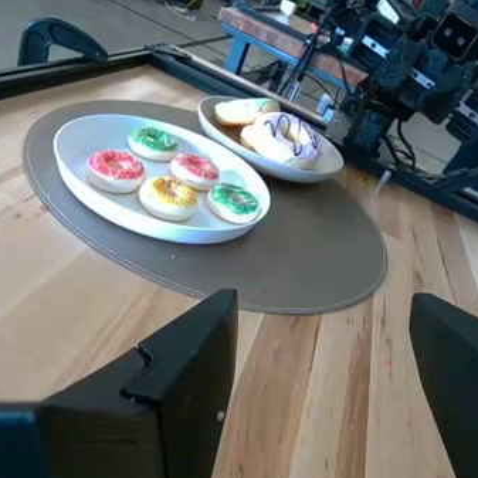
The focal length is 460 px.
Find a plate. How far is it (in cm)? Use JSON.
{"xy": [95, 132], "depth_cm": 44.9}
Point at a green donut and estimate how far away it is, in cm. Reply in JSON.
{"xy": [149, 136], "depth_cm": 47.6}
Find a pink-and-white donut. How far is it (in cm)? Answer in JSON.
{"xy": [114, 166], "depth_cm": 40.1}
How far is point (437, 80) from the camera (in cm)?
56.0
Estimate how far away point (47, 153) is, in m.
0.416
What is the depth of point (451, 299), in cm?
50.4
